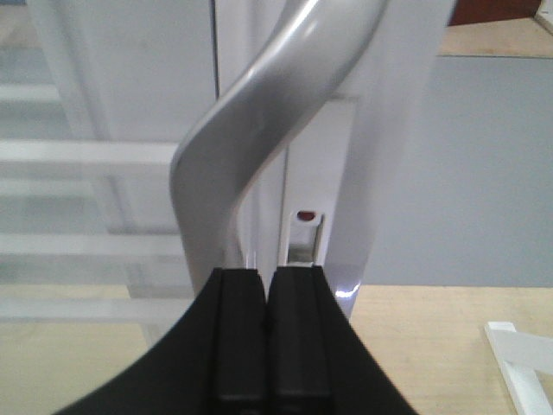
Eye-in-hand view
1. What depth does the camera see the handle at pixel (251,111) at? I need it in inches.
around 5.4 inches
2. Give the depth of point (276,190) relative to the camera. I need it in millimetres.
around 259 millimetres
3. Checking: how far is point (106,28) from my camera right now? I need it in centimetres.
around 19.6 centimetres
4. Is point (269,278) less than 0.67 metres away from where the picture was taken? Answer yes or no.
yes
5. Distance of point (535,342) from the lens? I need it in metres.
around 1.000 metres
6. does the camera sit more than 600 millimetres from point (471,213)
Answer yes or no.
yes
